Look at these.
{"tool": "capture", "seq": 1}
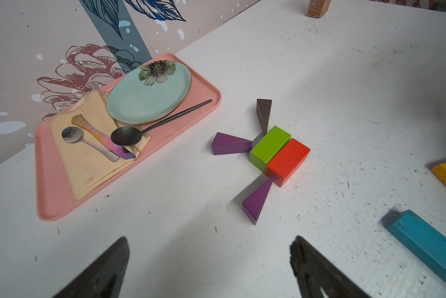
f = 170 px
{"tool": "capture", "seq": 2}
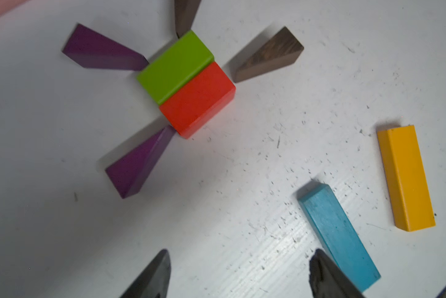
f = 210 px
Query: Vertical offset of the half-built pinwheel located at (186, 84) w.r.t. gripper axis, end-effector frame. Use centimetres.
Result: 5.0 centimeters up.
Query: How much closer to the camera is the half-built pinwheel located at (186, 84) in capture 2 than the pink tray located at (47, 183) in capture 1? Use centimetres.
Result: 14.8 centimeters.
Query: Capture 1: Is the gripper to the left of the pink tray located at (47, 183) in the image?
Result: Nope.
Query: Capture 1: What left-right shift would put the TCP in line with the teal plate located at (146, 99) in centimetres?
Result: 14.3 centimeters to the left.
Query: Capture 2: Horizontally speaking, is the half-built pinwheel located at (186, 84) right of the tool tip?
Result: Nope.
